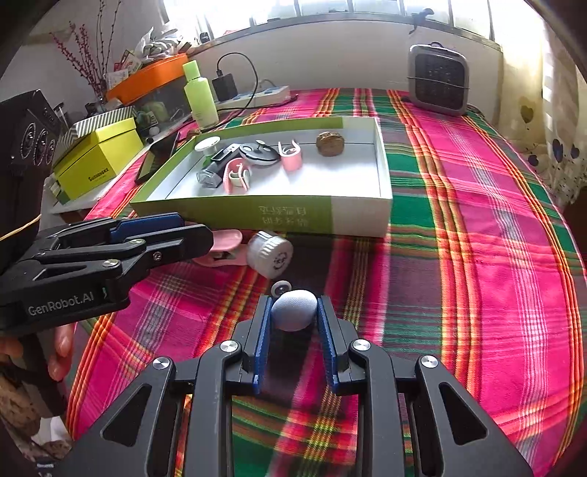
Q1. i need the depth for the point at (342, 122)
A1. 22.1 cm

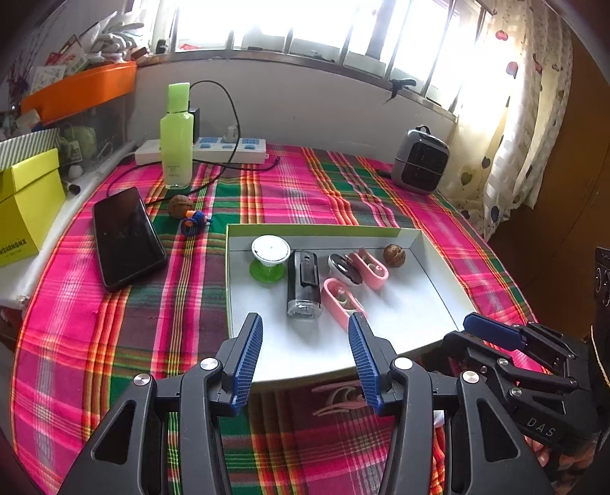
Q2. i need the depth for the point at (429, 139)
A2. 38.1 cm

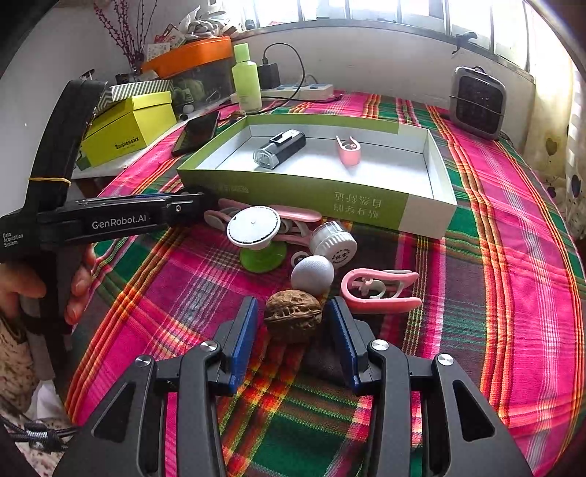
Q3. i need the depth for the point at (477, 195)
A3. 17.3 cm

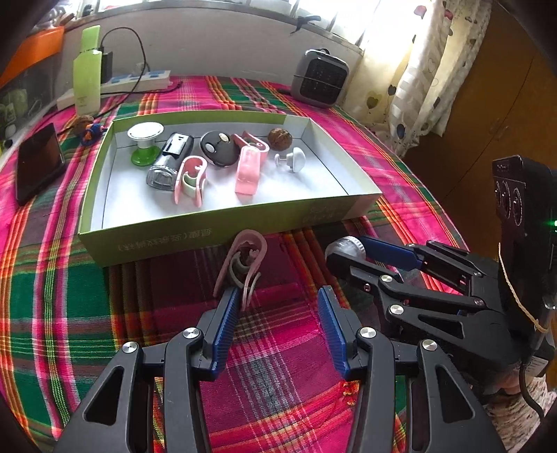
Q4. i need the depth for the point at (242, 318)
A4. 12.1 cm

